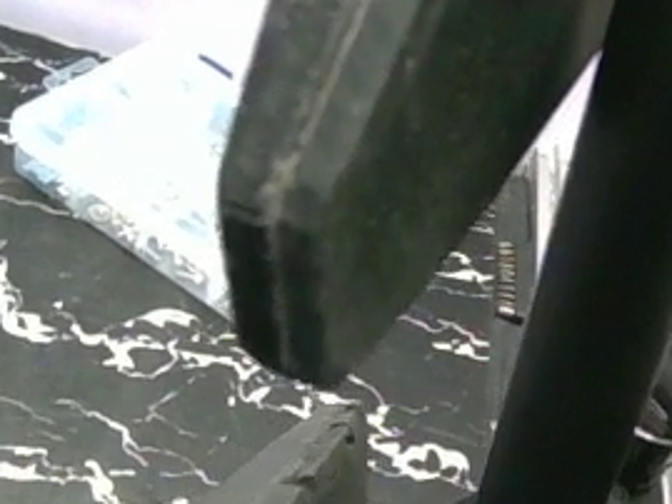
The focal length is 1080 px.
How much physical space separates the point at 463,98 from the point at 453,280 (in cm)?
67.9

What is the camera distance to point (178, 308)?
2.141 ft

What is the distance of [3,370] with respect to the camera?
59.5cm

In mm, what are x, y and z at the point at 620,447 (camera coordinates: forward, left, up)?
(91, -25, -17)

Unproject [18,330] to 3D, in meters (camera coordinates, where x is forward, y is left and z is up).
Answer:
(0.614, 0.165, -0.043)

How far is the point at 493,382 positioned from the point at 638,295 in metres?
0.605

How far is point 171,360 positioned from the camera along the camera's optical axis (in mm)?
624

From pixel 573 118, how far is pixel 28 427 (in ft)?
1.499

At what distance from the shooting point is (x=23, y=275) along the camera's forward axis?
64.1cm

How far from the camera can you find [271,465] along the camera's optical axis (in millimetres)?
119

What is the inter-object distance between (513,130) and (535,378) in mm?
31

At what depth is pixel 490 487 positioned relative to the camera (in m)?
0.098

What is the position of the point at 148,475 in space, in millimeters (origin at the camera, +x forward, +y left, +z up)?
(571, 92, -114)

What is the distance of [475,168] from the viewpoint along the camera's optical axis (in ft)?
0.199

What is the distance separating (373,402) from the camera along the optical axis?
25.08 inches

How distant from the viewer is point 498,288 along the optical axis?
735 millimetres

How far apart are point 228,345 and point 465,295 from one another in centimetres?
17.0

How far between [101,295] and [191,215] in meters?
0.070
